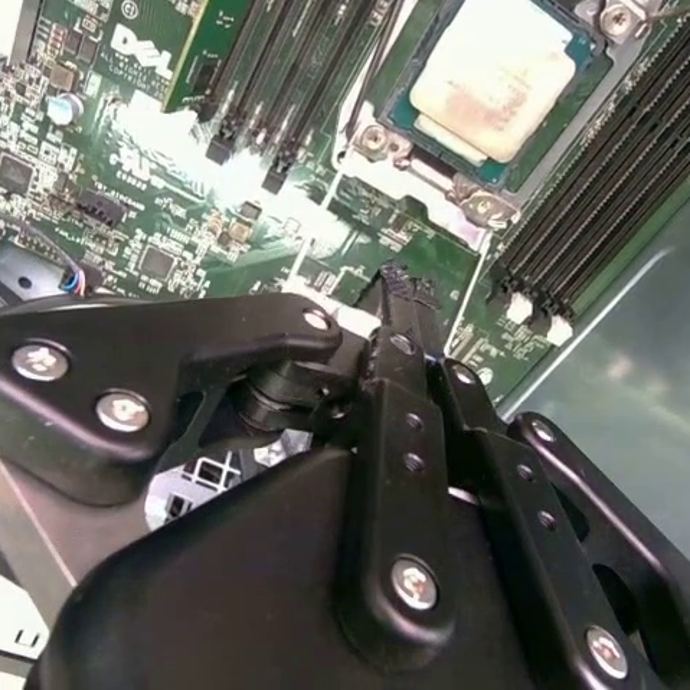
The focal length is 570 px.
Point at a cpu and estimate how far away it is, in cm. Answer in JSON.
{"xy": [489, 78], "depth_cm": 18.2}
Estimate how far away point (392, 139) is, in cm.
19.7
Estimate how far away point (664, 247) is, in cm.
21.6
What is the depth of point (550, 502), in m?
0.09
